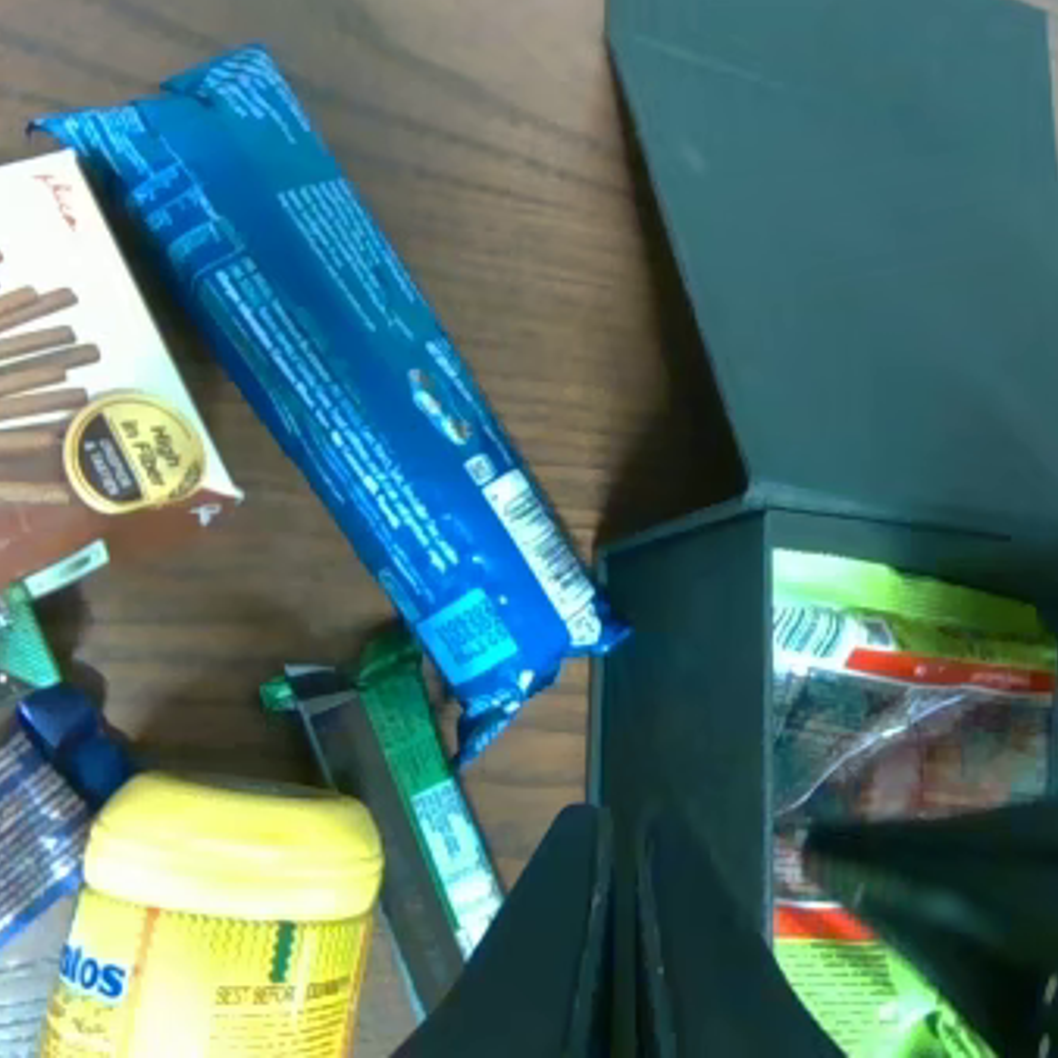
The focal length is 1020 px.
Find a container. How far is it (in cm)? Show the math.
Location: (230, 868)
Endpoints: (77, 912), (367, 941)
Apparent span = √((367 − 77)² + (941 − 912)²) = 291 px
True span ≈ 5.3 cm
Distance = focal length × true span ÷ apparent span = 1020 × 5.3 ÷ 291 = 18.6 cm
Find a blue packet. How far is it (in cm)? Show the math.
Location: (211, 164)
Endpoints: (158, 99), (550, 684)
Apparent span = √((550 − 158)² + (684 − 99)²) = 704 px
True span ≈ 16.3 cm
Distance = focal length × true span ÷ apparent span = 1020 × 16.3 ÷ 704 = 23.6 cm
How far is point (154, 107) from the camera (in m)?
0.232
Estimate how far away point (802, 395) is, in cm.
25.0
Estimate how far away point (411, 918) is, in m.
0.236
